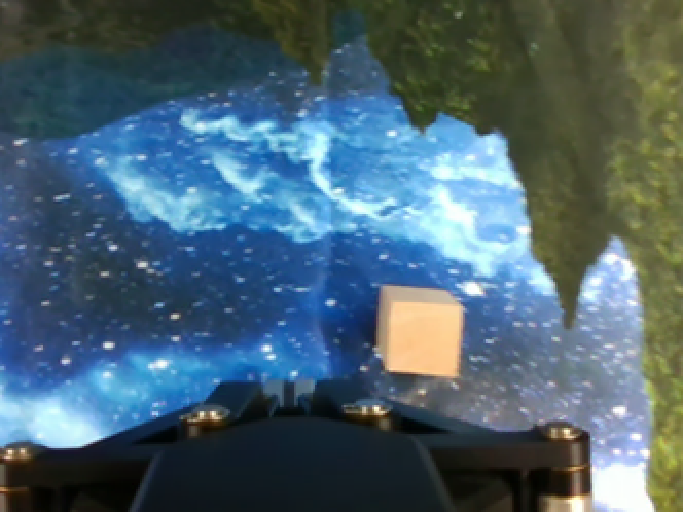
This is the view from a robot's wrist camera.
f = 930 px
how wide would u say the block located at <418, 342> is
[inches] Around 1.3 inches.
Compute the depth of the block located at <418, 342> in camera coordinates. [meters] Around 0.378 meters.
